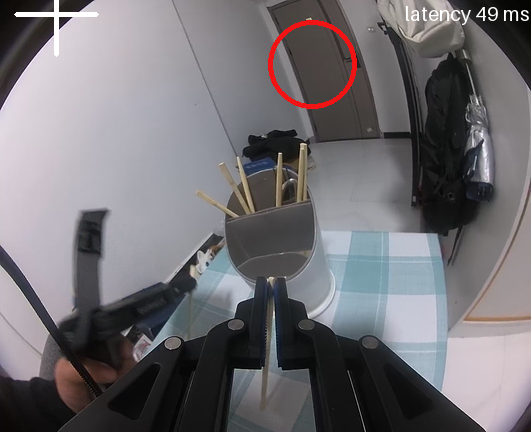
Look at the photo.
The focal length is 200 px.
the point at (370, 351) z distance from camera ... 5.8 cm
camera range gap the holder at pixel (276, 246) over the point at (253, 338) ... 16.4 cm
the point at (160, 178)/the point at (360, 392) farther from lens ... The point at (160, 178)
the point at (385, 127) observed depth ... 184.4 cm
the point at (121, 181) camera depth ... 73.1 cm
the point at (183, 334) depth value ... 28.9 cm
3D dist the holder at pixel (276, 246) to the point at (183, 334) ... 22.6 cm
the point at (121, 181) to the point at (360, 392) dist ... 102.8 cm
